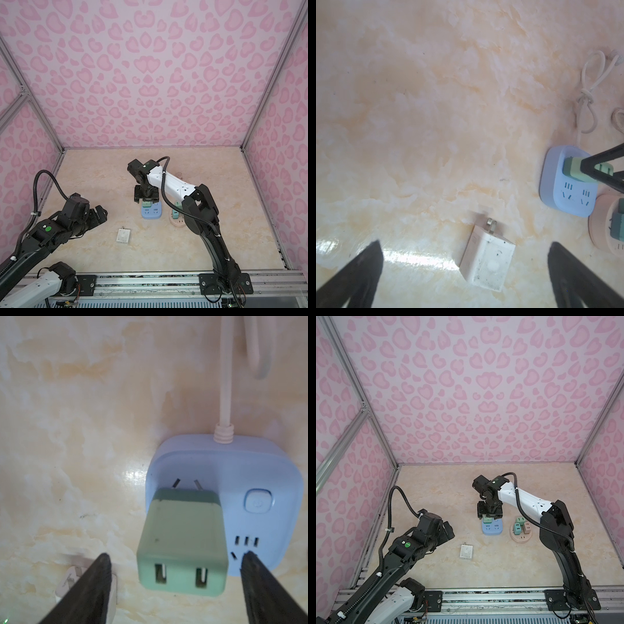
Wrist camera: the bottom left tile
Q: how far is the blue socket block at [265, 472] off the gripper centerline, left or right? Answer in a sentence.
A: The left-right offset of the blue socket block at [265, 472] with respect to the end effector is 0.053 m to the right.
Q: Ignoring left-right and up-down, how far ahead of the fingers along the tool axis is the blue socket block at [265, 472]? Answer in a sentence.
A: Only counting the approach direction, the blue socket block at [265, 472] is forward of the fingertip plane by 0.033 m.
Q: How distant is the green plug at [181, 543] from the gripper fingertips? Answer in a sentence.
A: The distance from the fingertips to the green plug at [181, 543] is 0.016 m.
